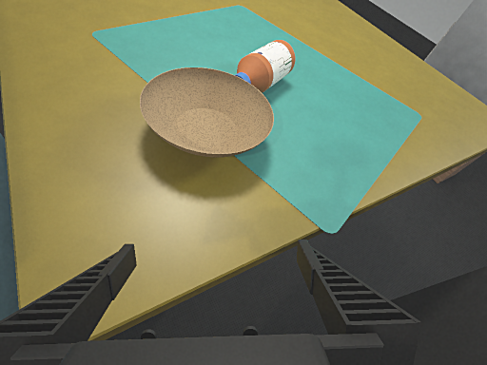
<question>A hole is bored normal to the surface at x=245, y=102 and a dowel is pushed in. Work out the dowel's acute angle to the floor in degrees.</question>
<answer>46 degrees</answer>
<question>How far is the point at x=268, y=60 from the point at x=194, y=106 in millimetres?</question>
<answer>142 millimetres</answer>
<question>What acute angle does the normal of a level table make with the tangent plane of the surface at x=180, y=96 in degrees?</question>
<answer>51 degrees</answer>
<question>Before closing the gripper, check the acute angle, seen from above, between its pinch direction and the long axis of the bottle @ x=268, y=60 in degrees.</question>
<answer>54 degrees</answer>
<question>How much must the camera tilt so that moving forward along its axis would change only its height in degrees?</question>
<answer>39 degrees</answer>
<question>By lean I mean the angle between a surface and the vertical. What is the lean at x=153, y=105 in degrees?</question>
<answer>44 degrees</answer>
